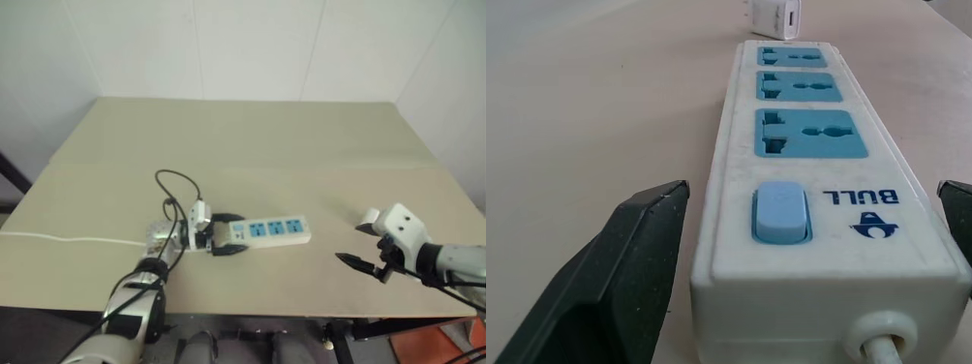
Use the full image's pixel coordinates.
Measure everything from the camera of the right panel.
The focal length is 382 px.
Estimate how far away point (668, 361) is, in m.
0.092
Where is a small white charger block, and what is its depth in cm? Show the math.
Location: (776, 13)
Endpoints: (749, 10), (800, 19)
Span in the image = √((800 − 749)² + (19 − 10)²) = 52 px
Actual span ≈ 4.7 cm
Distance = focal length × actual span ÷ span in the image = 382 × 4.7 ÷ 52 = 34.5 cm
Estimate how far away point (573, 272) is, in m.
0.061
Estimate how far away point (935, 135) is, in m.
0.198
